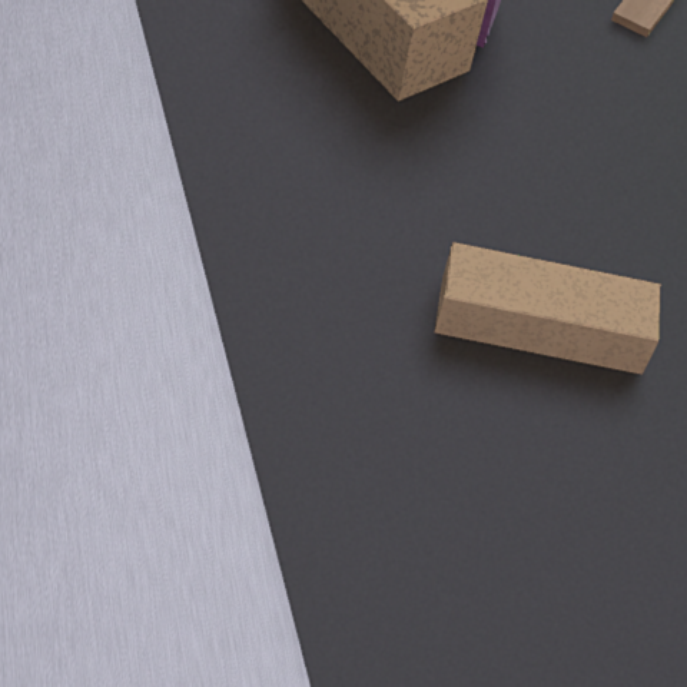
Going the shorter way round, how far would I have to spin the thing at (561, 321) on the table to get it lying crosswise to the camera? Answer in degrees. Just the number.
9

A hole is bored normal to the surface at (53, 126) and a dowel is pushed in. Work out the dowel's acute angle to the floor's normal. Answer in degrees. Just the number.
0

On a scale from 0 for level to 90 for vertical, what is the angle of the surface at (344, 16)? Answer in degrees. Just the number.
90

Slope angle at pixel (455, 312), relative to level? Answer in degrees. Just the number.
90

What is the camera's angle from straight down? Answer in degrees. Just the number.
37

